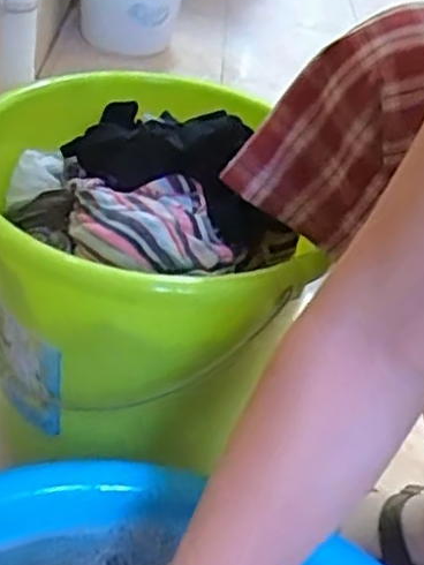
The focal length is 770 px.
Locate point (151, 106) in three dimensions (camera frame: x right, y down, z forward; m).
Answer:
(-0.057, -0.165, 0.709)

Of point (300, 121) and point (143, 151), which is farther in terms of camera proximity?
point (143, 151)

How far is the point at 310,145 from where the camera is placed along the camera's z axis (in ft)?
1.58

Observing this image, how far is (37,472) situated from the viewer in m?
0.52

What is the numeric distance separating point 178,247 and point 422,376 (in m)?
0.21

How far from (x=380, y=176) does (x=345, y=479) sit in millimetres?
170

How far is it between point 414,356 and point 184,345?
7.39 inches

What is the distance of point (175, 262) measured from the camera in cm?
53.8

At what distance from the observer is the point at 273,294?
0.52 meters

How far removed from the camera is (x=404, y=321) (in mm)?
366

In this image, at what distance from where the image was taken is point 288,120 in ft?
1.56

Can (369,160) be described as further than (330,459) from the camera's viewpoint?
Yes

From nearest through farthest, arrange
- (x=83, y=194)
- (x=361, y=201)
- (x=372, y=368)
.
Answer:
(x=372, y=368) → (x=361, y=201) → (x=83, y=194)

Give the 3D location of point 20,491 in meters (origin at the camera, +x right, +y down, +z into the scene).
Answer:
(-0.127, 0.137, 0.515)

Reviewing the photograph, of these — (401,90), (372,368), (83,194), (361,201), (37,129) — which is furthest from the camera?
(37,129)

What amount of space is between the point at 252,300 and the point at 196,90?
28.2 cm

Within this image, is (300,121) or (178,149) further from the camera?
(178,149)

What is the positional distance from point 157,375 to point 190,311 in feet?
0.24

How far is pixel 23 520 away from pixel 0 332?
151 mm

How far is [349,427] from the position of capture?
386 millimetres

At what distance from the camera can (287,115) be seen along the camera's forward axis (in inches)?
18.62

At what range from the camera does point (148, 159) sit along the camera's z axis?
57.9cm

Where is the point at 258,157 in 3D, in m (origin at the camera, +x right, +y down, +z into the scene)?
(0.030, -0.079, 0.485)
